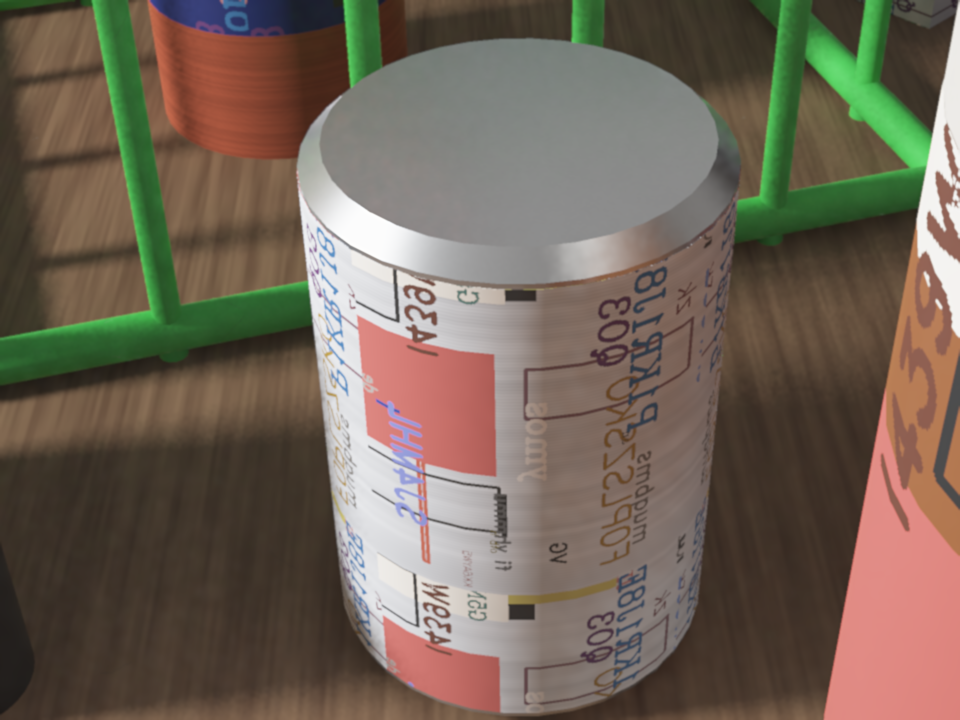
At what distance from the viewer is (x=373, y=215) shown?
0.244 metres

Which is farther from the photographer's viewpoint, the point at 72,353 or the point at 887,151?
the point at 887,151

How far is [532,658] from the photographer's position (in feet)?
0.950

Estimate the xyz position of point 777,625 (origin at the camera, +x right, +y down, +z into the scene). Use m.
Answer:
(0.061, 0.054, 0.322)

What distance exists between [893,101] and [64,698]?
288mm

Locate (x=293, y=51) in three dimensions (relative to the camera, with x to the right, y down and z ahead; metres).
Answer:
(-0.052, -0.087, 0.443)

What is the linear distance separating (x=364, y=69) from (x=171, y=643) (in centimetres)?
13.4

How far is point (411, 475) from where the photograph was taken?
268mm

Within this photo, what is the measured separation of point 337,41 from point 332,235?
21.1 centimetres

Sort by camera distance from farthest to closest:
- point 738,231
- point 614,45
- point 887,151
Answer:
point 614,45, point 887,151, point 738,231

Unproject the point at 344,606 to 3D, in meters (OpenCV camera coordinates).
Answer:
(-0.028, 0.051, 0.328)

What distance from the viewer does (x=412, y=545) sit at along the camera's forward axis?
0.915ft

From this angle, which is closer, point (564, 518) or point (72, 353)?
point (564, 518)

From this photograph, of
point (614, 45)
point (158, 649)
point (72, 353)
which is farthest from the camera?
point (614, 45)

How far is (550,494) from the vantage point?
26.4cm

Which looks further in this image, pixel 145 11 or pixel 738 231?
pixel 145 11

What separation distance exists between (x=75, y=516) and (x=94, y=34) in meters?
0.232

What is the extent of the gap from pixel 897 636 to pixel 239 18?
29.1 centimetres

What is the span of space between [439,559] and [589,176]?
74mm

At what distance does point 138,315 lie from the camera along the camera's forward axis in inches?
15.18

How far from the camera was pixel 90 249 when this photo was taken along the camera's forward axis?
16.94 inches

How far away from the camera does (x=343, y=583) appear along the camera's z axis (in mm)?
315

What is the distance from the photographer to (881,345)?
392 millimetres
